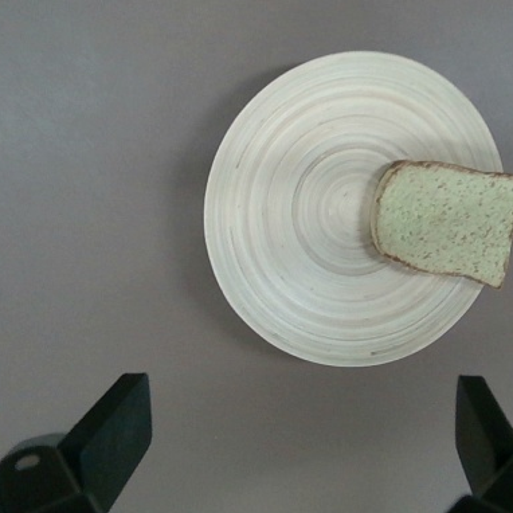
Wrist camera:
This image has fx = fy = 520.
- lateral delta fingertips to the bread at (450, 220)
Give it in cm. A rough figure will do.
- 12 cm right
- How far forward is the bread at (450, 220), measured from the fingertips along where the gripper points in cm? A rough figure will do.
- Around 35 cm
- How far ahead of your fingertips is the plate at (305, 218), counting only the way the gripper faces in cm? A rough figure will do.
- Around 34 cm
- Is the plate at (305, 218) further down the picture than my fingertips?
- No
